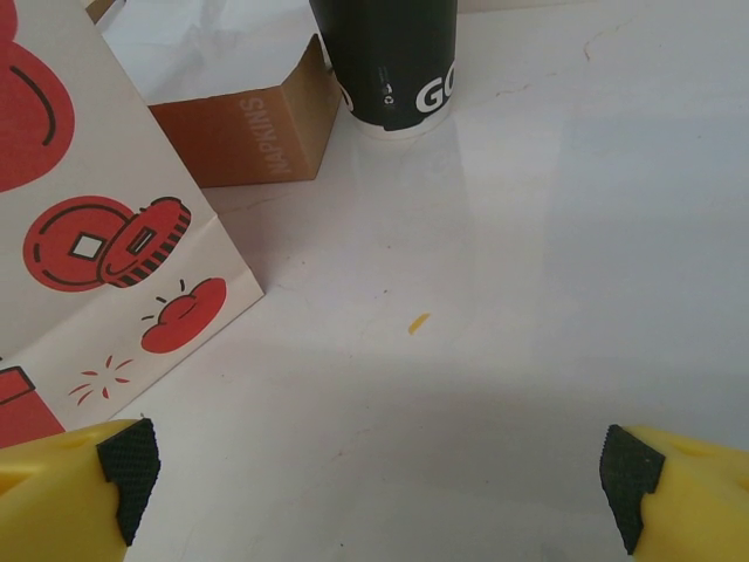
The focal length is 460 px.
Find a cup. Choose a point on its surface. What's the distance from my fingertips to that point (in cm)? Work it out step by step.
Where the fingertips would meet: pixel (378, 445), depth: about 9.4 cm
Cup: pixel (391, 47), depth: about 23.1 cm
Forward = object depth - fingertip depth = 23.1 - 9.4 = 13.7 cm
Right of the fingertips: about 0.8 cm
Down from the fingertips: about -15.1 cm
Total distance = sqrt(forward^2 + right^2 + down^2) = sqrt(13.7^2 + 0.8^2 + (-15.1)^2) = 20.4 cm
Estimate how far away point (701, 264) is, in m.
0.18
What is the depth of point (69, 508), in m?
0.07
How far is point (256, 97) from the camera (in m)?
0.23
